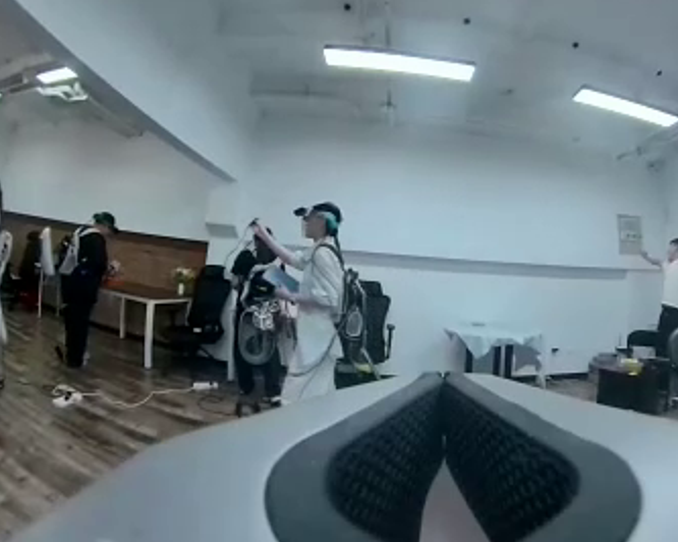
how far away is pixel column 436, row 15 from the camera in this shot Approx. 6.7 feet.
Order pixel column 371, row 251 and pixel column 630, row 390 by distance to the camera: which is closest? Pixel column 630, row 390.
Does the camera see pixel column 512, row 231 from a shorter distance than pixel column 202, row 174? Yes.
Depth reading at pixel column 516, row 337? Approx. 8.1 feet.
